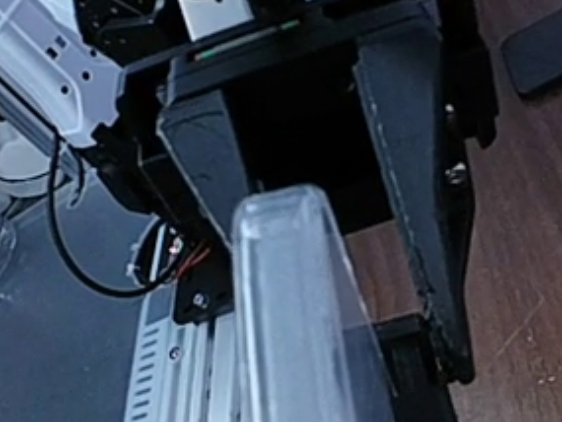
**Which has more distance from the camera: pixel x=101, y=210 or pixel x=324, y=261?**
pixel x=101, y=210

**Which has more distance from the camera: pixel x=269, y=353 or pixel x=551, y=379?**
pixel x=551, y=379

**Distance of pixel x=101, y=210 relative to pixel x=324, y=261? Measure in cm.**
69.5

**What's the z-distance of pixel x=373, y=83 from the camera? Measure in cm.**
14.9

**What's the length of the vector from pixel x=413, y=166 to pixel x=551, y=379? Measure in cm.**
23.6

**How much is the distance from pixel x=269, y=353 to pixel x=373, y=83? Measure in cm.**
9.4

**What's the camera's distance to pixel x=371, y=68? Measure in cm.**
15.0

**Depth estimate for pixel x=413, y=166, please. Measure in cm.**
13.9

